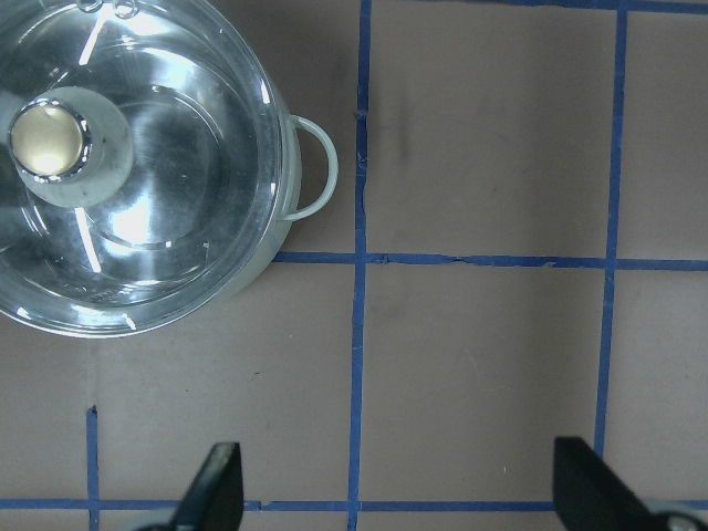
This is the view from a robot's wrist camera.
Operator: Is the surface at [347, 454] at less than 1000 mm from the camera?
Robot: Yep.
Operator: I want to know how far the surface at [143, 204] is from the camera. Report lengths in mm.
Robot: ~415 mm.
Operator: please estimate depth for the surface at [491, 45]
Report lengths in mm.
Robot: ~463 mm.
